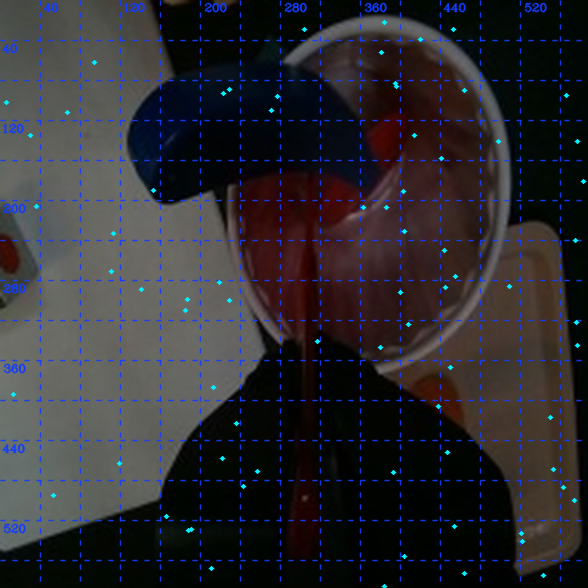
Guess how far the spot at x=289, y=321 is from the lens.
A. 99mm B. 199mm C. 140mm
B. 199mm
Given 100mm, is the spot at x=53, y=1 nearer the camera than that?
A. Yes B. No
B. No
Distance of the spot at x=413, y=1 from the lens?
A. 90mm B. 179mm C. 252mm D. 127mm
C. 252mm
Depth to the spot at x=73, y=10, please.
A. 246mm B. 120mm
A. 246mm
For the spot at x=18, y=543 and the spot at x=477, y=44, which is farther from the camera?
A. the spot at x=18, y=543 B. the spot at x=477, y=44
A. the spot at x=18, y=543
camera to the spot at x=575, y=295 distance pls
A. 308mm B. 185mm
A. 308mm
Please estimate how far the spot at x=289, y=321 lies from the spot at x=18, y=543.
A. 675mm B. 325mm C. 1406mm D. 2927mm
B. 325mm
